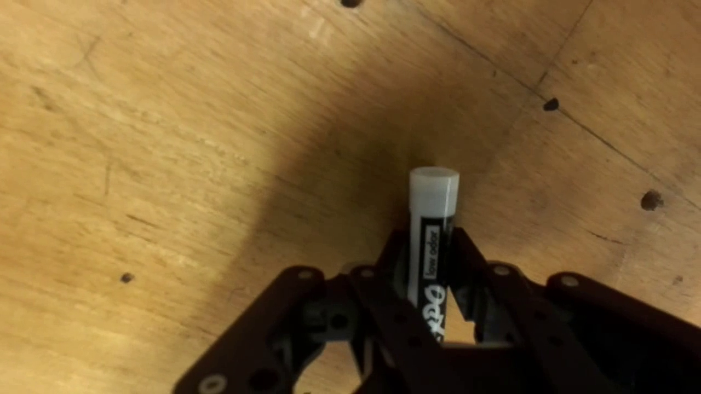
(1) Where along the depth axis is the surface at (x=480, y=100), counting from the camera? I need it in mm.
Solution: 153
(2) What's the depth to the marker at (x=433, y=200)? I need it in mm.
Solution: 145
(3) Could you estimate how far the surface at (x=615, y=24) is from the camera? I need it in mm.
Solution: 154
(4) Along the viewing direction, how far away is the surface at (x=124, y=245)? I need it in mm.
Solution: 146
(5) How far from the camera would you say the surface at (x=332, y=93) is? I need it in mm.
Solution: 143
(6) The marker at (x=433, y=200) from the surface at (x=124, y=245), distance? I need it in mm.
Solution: 113
